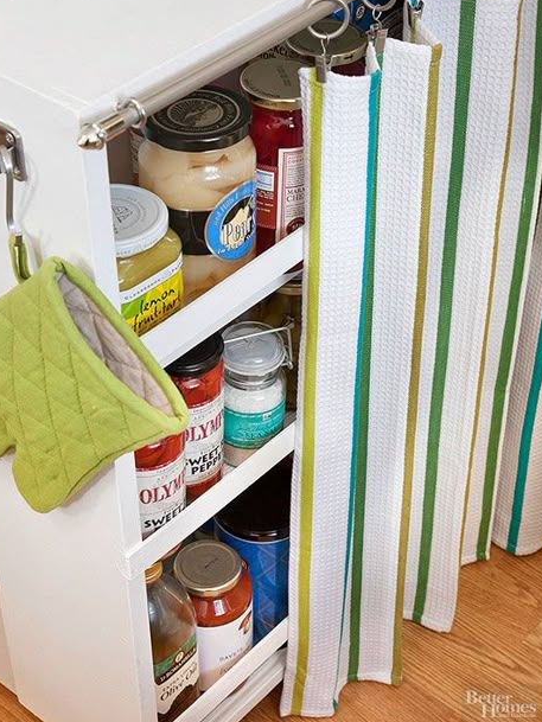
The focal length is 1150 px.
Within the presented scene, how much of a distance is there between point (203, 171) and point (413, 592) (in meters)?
0.80

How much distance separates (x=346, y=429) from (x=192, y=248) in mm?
320

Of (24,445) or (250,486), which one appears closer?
(24,445)

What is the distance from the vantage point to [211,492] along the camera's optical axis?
3.88ft

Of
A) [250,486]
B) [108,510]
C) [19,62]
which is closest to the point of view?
[19,62]

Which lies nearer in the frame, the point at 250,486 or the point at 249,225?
the point at 249,225

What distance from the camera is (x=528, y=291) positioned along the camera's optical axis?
150 centimetres

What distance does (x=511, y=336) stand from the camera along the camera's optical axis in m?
1.47

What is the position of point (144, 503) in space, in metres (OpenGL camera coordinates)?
(-0.12, -0.14, -1.13)

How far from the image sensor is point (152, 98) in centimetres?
84

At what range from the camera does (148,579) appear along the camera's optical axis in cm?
119

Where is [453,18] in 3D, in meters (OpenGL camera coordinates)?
(0.18, 0.33, -1.11)

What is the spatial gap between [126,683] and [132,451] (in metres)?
0.40

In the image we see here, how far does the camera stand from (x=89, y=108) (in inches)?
32.6

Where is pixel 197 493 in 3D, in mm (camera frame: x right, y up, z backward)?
(-78, -142, -1224)

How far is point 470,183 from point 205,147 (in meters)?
0.35

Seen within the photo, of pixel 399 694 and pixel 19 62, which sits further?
pixel 399 694

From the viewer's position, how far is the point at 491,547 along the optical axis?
5.73 feet

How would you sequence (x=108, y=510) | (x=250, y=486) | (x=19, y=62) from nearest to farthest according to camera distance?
(x=19, y=62) < (x=108, y=510) < (x=250, y=486)

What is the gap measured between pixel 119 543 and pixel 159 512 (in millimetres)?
66

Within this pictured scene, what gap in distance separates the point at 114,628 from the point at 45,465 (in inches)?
10.1

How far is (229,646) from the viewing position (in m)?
1.36

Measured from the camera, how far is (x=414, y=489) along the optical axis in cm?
146
